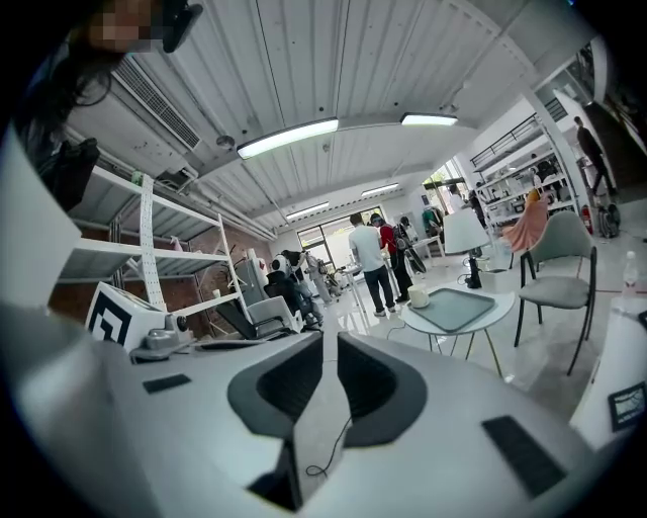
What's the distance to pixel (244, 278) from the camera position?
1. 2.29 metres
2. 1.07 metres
1. 2.29 metres
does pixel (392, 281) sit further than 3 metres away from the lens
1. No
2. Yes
1. No
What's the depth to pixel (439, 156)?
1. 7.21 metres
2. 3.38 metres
2. 3.38 metres
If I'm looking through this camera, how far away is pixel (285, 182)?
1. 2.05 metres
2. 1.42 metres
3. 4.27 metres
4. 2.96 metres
4. 2.96 metres
